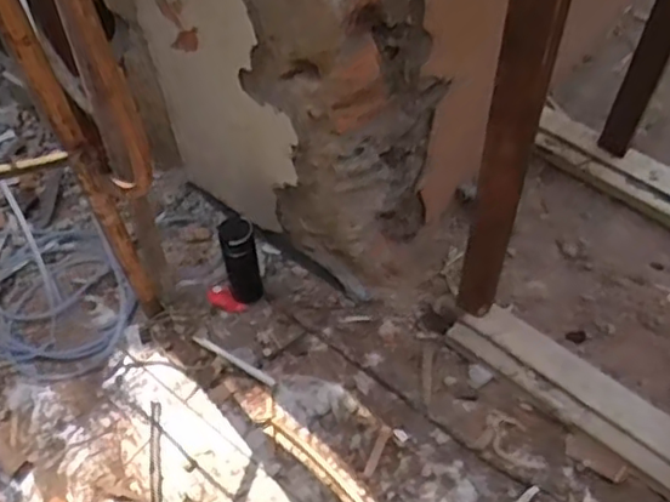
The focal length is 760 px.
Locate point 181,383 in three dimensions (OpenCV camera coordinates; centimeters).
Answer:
(-30.5, 26.4, 149.7)

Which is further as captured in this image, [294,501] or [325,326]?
[325,326]

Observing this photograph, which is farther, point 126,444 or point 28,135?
point 28,135

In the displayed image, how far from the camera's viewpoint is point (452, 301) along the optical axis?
157.1 cm

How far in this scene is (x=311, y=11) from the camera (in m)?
1.031

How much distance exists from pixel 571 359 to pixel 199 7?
93.1 centimetres

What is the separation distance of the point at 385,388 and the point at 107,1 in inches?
35.38

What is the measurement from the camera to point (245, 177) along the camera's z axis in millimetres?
1494

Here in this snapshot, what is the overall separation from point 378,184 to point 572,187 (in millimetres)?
592

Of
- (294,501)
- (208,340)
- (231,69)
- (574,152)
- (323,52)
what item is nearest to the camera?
(323,52)

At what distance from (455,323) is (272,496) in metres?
0.492

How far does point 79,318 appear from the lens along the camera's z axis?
5.242ft

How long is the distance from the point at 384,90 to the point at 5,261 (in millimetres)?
973

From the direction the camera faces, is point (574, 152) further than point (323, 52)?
Yes

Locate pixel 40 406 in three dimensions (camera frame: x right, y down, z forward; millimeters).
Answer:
(-585, 310, 1490)

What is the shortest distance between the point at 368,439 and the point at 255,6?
817 millimetres

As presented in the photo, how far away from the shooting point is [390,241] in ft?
5.181

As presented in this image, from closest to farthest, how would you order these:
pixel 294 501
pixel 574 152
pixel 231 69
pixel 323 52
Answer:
pixel 323 52, pixel 231 69, pixel 294 501, pixel 574 152

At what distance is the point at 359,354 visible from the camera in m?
1.522

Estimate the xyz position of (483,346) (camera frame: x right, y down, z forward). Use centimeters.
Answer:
(28.9, 18.5, 148.0)

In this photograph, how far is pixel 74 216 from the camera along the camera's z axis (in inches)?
69.24

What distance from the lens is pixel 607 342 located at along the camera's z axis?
1.550 meters

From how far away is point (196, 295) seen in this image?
5.298ft
